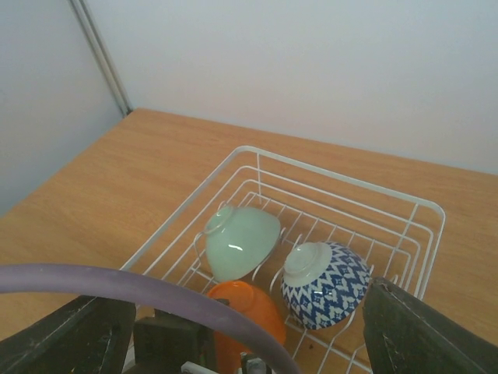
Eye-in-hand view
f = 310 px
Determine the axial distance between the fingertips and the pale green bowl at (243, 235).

0.252 metres

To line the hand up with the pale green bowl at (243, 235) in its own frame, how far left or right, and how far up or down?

0.008 metres to the left, 0.157 metres down

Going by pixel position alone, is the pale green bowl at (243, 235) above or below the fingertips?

above

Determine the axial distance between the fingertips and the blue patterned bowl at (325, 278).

0.187 metres

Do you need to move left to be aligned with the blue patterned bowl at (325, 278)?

nope

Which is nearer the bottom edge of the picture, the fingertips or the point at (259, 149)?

the fingertips

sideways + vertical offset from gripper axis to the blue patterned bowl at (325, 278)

0.084 metres to the right, 0.167 metres down

